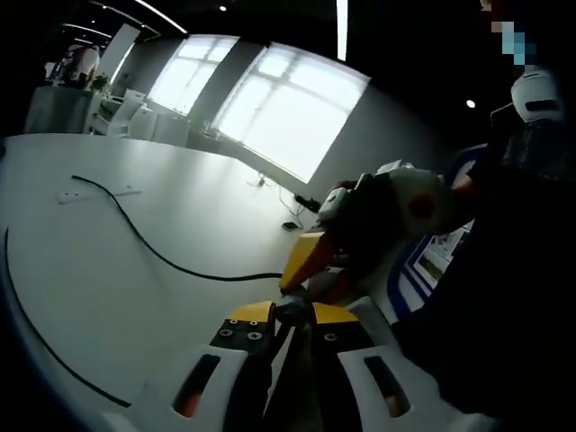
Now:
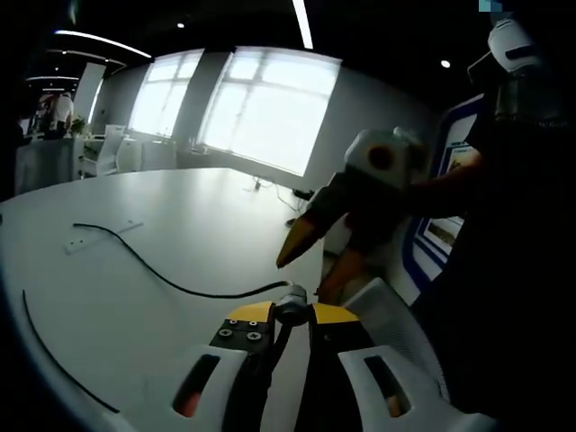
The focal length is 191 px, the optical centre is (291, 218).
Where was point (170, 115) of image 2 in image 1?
[191, 94]
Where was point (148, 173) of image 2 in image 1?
[157, 145]
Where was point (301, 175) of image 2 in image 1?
[306, 182]
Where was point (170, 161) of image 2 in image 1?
[181, 139]
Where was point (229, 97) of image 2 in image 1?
[252, 90]
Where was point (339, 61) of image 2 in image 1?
[368, 79]
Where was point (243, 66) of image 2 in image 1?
[273, 62]
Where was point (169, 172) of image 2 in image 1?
[178, 149]
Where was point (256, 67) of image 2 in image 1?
[286, 67]
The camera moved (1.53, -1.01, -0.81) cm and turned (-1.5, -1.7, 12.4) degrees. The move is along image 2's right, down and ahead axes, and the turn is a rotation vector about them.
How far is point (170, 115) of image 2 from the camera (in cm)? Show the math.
Match in image 1: (191, 94)
Lens distortion: too large to triangulate
Estimated depth ≈ 273.1 cm
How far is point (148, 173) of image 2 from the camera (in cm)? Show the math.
Match in image 1: (157, 145)
Lens distortion: too large to triangulate
Estimated depth ≈ 96.4 cm
